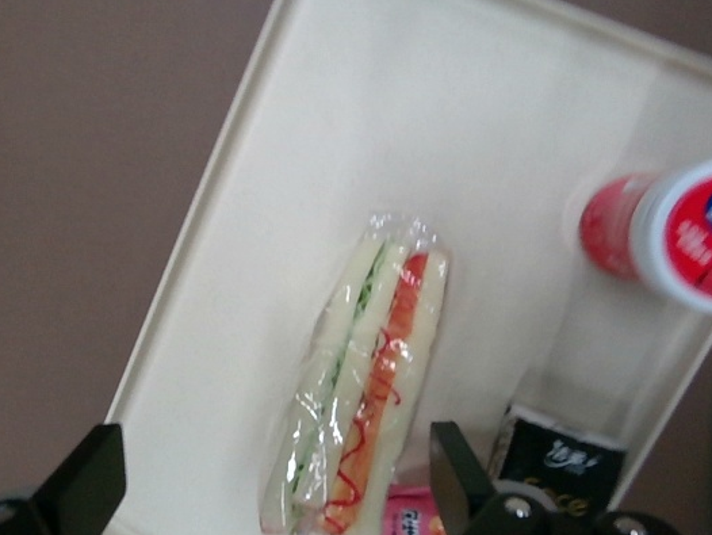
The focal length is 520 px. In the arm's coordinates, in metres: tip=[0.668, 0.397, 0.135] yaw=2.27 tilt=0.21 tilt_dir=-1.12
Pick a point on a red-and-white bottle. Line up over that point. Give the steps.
Red-and-white bottle: pixel (673, 228)
Spot straight below the gripper: (332, 350)
Error right in the image ≈ 0.127 m
Error up in the image ≈ 0.055 m
Image right, in the arm's axes = (cos(yaw), sin(yaw)) = (cos(2.27), sin(2.27)) = (-0.644, 0.765)
Image up, in the arm's axes = (-sin(yaw), cos(yaw)) = (-0.765, -0.644)
Move = error right × image right + error up × image up = 0.127 × (-0.644, 0.765) + 0.055 × (-0.765, -0.644) = (-0.124, 0.062) m
Target = tip + move = (0.668, 0.397) + (-0.124, 0.062) = (0.544, 0.459) m
Length of the move = √((-0.124)² + 0.062²) = 0.139 m
Lined up before moving (within 0.02 m)? 0.139 ≥ 0.02, so no
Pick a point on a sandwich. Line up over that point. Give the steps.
Sandwich: pixel (356, 390)
Spot straight below the gripper: (332, 350)
Error right in the image ≈ 0.013 m
Error up in the image ≈ -0.015 m
Image right, in the arm's axes = (cos(yaw), sin(yaw)) = (cos(2.27), sin(2.27)) = (-0.644, 0.765)
Image up, in the arm's axes = (-sin(yaw), cos(yaw)) = (-0.765, -0.644)
Move = error right × image right + error up × image up = 0.013 × (-0.644, 0.765) + (-0.015) × (-0.765, -0.644) = (0.003, 0.020) m
Target = tip + move = (0.668, 0.397) + (0.003, 0.020) = (0.671, 0.417) m
Length of the move = √(0.003² + 0.020²) = 0.02022 m
Lined up before moving (within 0.02 m)? 0.02022 ≥ 0.02, so no
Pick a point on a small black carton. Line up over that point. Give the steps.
Small black carton: pixel (559, 462)
Spot straight below the gripper: (332, 350)
Error right in the image ≈ 0.104 m
Error up in the image ≈ -0.059 m
Image right, in the arm's axes = (cos(yaw), sin(yaw)) = (cos(2.27), sin(2.27)) = (-0.644, 0.765)
Image up, in the arm's axes = (-sin(yaw), cos(yaw)) = (-0.765, -0.644)
Move = error right × image right + error up × image up = 0.104 × (-0.644, 0.765) + (-0.059) × (-0.765, -0.644) = (-0.022, 0.118) m
Target = tip + move = (0.668, 0.397) + (-0.022, 0.118) = (0.646, 0.515) m
Length of the move = √((-0.022)² + 0.118²) = 0.120 m
Lined up before moving (within 0.02 m)? 0.120 ≥ 0.02, so no
